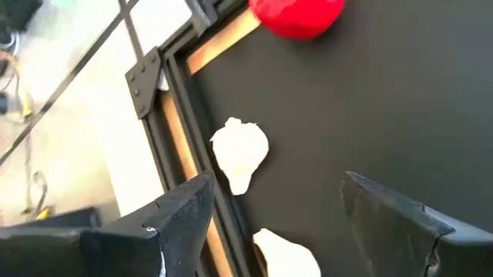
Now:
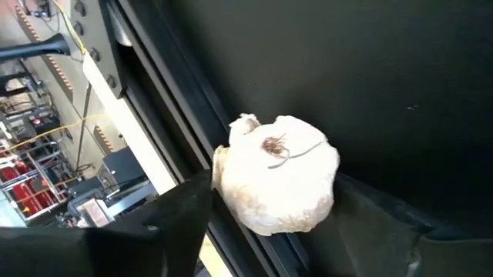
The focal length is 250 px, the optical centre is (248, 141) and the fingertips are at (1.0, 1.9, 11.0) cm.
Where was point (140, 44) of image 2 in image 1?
[176, 90]
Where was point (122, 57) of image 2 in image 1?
[155, 96]
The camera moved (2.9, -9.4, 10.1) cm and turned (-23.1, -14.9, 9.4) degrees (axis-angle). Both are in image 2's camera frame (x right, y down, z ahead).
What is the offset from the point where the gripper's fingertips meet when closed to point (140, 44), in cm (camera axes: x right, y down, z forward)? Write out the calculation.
Same point in image 1: (176, 90)
Lens distortion: small
Corrected for the turn = (176, 90) rotated by (23.1, 14.9, -9.4) degrees = (220, -16)
Shift in x = 220 - 140 = 80 px
Pixels from centre = 220 - 248 = -28 px
Depth = (focal length * move right - pixels from centre * move ahead) / shift = (250 * 2.9 - (-28) * 10.1) / 80 = (725 - (-282.8)) / 80 = 1007.8 / 80 = 12.6 cm
Right of the camera = (x - centre x) * depth / focal length = (140 - 248) * 12.6 / 250 = -5.4 cm
Down from the camera = (y - centre y) * depth / focal length = (44 - 141) * 12.6 / 250 = -4.9 cm
Offset = (right, down, depth) - fingertips = (-5.4, -4.9, 12.6) - (1.0, 1.9, 11.0) = (-6.4, -6.8, 1.6) cm
Is that point where the fingertips would close? no
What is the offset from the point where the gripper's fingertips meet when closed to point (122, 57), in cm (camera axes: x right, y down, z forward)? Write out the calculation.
Same point in image 1: (155, 96)
Lens distortion: small
Corrected for the turn = (155, 96) rotated by (23.1, 14.9, -9.4) degrees = (201, -2)
Shift in x = 201 - 122 = 79 px
Pixels from centre = 201 - 248 = -47 px
Depth = (focal length * move right - pixels from centre * move ahead) / shift = (250 * 2.9 - (-47) * 10.1) / 79 = (725 - (-474.7)) / 79 = 1199.7 / 79 = 15.2 cm
Right of the camera = (x - centre x) * depth / focal length = (122 - 248) * 15.2 / 250 = -7.7 cm
Down from the camera = (y - centre y) * depth / focal length = (57 - 141) * 15.2 / 250 = -5.1 cm
Offset = (right, down, depth) - fingertips = (-7.7, -5.1, 15.2) - (1.0, 1.9, 11.0) = (-8.7, -7.0, 4.2) cm
Is that point where the fingertips would close? no
